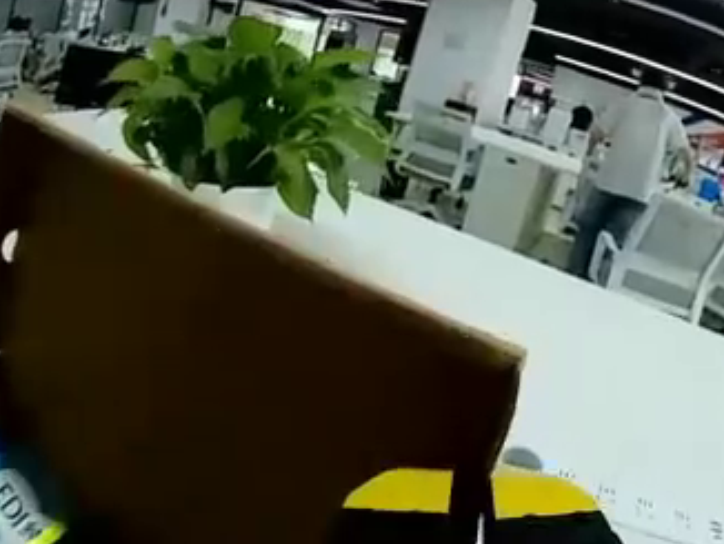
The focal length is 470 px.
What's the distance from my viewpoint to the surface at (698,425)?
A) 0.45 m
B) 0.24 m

A

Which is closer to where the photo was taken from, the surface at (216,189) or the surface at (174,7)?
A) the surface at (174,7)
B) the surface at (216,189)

B

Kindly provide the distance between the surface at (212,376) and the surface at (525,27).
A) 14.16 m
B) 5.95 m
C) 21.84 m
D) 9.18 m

B

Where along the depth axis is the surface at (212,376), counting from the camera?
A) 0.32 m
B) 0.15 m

B

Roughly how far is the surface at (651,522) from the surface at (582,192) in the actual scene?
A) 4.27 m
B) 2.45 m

B

